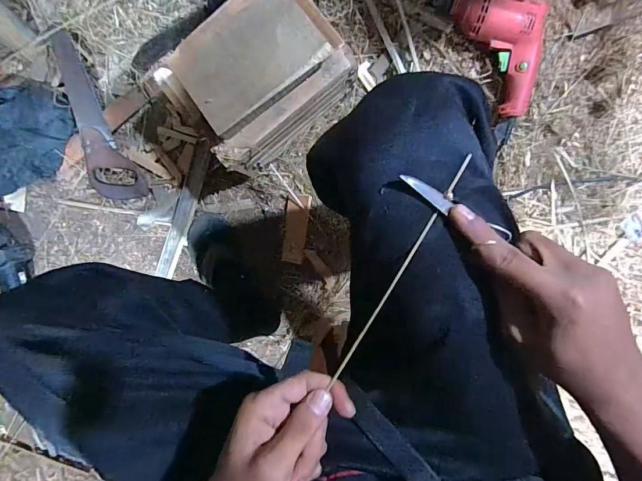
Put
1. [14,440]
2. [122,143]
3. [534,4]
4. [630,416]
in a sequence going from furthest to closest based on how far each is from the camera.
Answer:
[14,440] > [122,143] > [534,4] > [630,416]

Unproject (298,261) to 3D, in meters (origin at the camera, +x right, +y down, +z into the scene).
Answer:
(-0.049, 0.045, 0.797)

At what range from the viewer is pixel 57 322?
0.352 meters

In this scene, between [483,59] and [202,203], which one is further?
[202,203]

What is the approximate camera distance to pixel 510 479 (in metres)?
0.319

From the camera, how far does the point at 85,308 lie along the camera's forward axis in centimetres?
37.7

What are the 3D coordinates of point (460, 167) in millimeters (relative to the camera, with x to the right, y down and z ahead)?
(94, -50, 258)

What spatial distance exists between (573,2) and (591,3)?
0.092 feet

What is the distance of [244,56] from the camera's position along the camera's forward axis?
21.20 inches

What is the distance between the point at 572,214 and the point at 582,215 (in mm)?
18

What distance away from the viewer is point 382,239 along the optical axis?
0.908 feet

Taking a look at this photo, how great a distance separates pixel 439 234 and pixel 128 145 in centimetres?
72.5

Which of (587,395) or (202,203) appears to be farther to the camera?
(202,203)

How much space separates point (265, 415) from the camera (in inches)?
10.29

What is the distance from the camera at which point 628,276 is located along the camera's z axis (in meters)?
0.728

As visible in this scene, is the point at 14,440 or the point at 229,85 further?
the point at 14,440

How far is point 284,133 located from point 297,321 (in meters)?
0.396

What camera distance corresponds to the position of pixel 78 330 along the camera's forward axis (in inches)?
14.00

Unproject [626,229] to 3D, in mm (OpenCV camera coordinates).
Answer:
(563, -21, 712)

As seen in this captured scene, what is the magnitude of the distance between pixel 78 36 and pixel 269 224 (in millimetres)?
518

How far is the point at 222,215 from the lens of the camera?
2.597 ft

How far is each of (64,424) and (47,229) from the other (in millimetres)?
629

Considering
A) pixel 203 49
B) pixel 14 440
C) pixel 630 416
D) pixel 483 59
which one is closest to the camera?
pixel 630 416
